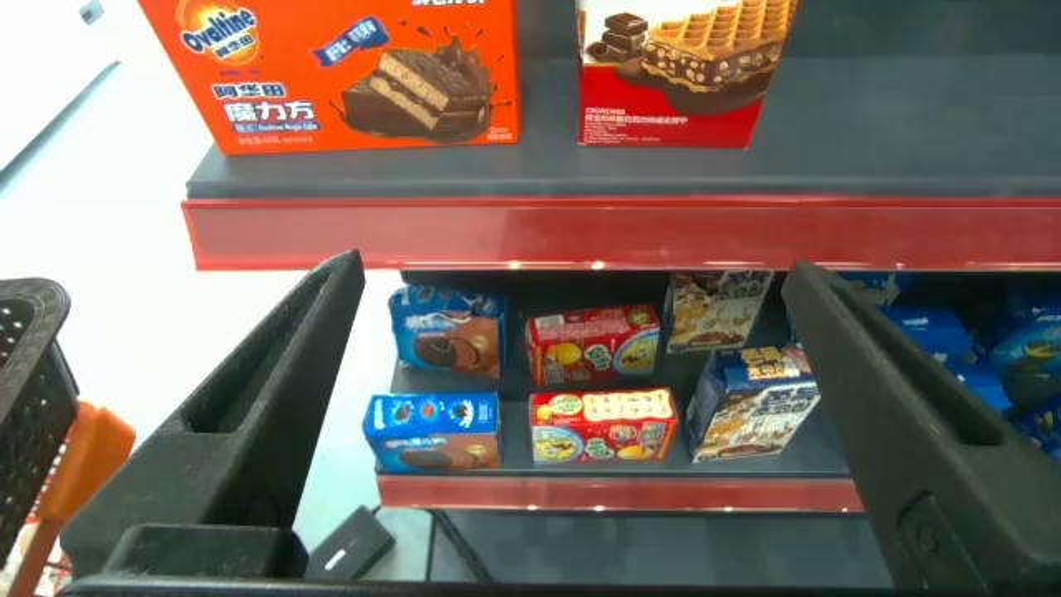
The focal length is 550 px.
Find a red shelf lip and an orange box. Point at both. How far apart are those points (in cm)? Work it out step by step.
Red shelf lip: at (698, 231), depth ≈ 27.8 cm
Orange box: at (385, 73), depth ≈ 26.3 cm
Gap across the image ≈ 17.0 cm
Depth gap = 27.8 - 26.3 = 1.5 cm
Total distance = √(gap across the image² + depth gap²) = √(17.0² + 1.5²) = 17.1 cm
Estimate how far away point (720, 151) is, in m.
0.29
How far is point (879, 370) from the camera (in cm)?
9.5
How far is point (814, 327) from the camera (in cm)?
11.8
